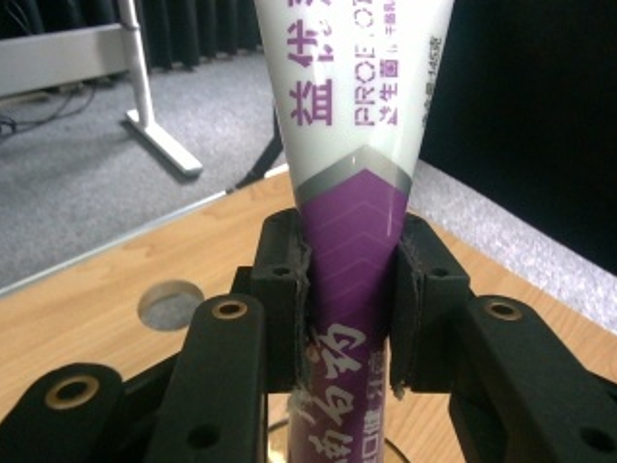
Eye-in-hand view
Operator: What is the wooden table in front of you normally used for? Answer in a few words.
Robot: Placing things on
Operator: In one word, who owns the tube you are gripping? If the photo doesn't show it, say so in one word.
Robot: Unknown
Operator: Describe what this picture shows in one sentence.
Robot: Black gripper fingers hold a white and purple tube with Chinese writing above a wooden surface, with grey carpet in the background.
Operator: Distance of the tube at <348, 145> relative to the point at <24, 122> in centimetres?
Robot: 191.8
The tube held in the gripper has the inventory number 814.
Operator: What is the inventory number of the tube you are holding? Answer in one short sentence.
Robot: The tube's inventory number is 814.
